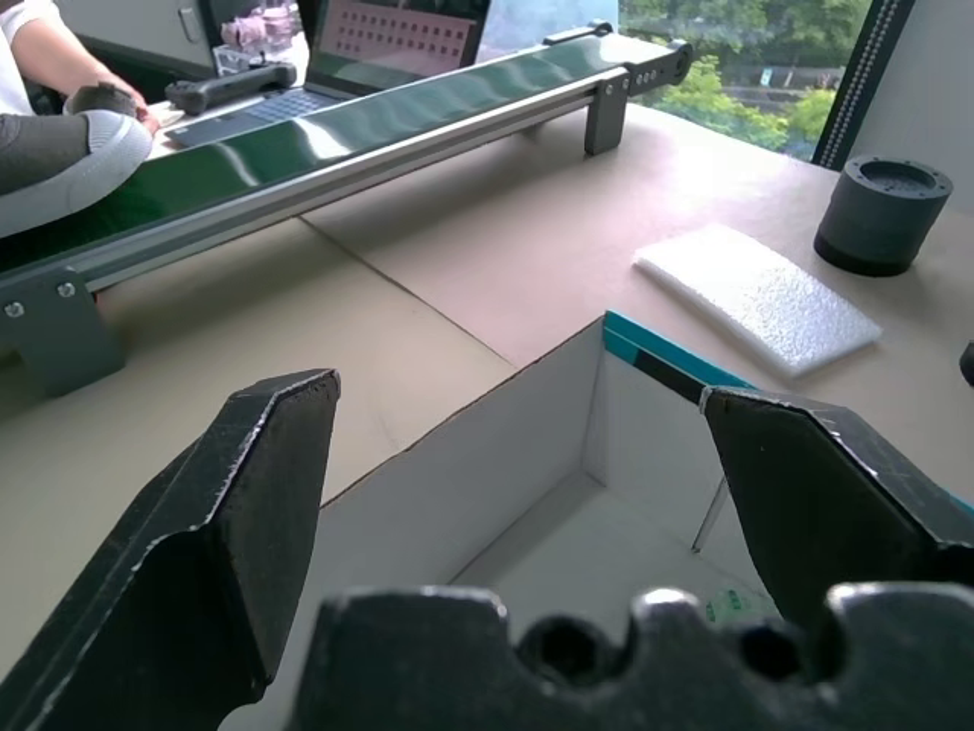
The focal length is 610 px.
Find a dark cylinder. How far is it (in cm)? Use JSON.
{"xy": [881, 213], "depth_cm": 39.6}
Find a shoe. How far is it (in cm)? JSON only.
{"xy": [70, 160], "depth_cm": 31.1}
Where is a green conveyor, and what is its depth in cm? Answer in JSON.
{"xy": [350, 145], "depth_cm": 40.8}
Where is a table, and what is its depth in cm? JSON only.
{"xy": [504, 229], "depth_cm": 46.5}
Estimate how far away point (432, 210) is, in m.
0.486
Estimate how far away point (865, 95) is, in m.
0.754
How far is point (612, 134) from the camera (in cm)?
56.5
